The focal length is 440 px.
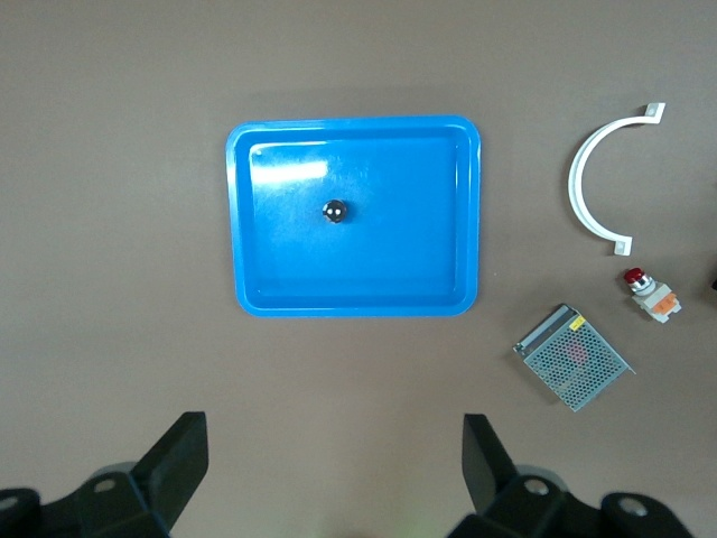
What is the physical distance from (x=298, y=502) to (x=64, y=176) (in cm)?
60.8

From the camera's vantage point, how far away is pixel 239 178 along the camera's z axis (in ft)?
1.921

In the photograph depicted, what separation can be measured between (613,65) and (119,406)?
0.865m

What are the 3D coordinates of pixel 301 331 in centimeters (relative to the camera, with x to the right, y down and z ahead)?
(-8.9, 8.5, 64.4)

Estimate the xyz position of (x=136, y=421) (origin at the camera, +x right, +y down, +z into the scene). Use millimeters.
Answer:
(-358, 235, 682)

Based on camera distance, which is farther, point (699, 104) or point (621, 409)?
point (621, 409)

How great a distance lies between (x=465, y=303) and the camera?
59.8cm

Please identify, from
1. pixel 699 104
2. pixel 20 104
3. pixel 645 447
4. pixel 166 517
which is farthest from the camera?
pixel 645 447

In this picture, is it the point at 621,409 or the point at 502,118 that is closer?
the point at 502,118

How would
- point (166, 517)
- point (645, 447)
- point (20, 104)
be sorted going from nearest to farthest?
point (166, 517) → point (20, 104) → point (645, 447)

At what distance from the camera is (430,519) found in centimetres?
69.2

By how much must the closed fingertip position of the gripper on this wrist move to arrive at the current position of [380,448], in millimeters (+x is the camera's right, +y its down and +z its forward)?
(39, 210, 509)

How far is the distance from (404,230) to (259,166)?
8.70 inches

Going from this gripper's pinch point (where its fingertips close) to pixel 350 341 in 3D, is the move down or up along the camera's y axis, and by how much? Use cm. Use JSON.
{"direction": "down", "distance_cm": 3.7}

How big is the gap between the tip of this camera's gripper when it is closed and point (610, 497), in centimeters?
9.4

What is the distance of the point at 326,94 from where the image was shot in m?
0.582

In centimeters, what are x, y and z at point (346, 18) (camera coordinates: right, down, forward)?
(-2.0, -33.4, 56.4)

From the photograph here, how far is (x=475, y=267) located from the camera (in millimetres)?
588

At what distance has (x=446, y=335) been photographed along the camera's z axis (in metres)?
0.636

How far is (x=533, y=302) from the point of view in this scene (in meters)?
0.622

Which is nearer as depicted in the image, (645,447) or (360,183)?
(360,183)

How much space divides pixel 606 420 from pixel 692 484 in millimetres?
173

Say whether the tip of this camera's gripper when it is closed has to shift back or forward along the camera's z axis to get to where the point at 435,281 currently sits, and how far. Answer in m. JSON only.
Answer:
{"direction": "forward", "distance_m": 0.457}

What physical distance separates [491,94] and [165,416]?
2.215 feet

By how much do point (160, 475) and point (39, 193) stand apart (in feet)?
2.211

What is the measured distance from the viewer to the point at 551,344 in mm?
594

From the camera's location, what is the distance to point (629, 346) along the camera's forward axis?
2.059 ft
